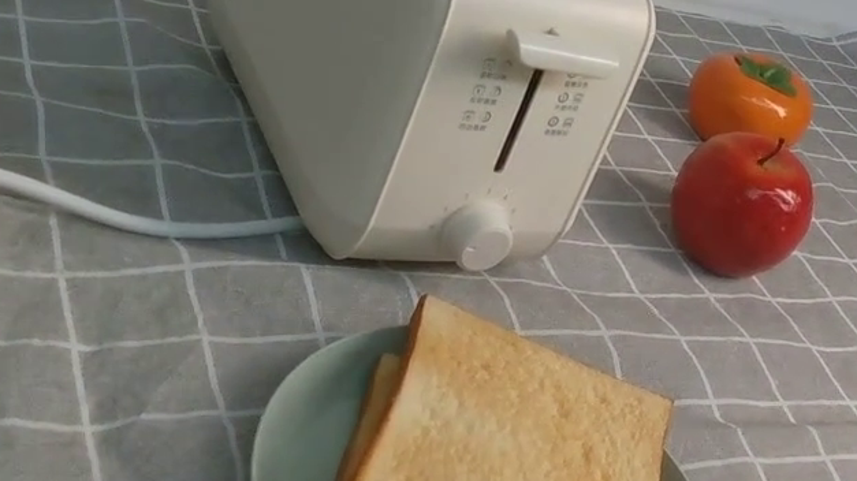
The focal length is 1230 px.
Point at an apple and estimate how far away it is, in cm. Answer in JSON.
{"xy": [745, 190], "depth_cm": 63.5}
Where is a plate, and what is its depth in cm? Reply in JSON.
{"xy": [313, 406], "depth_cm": 44.0}
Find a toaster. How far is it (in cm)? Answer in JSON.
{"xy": [429, 10], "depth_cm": 46.8}
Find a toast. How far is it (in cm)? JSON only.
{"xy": [509, 470], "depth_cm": 42.1}
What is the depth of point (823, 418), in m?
0.598
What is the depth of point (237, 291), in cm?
49.8
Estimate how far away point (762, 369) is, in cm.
60.9
